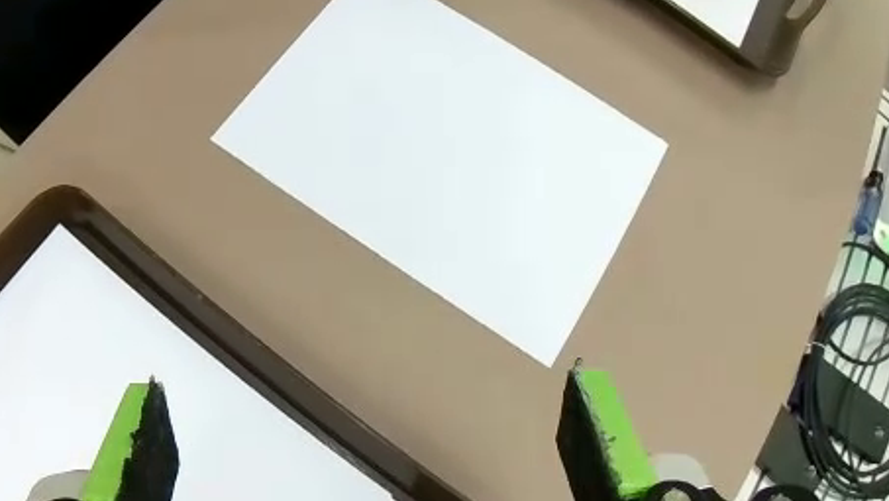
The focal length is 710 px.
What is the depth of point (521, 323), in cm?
48.9
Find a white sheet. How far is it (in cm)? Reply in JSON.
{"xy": [430, 138], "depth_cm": 53.5}
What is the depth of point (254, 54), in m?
0.552
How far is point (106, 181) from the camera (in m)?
0.506
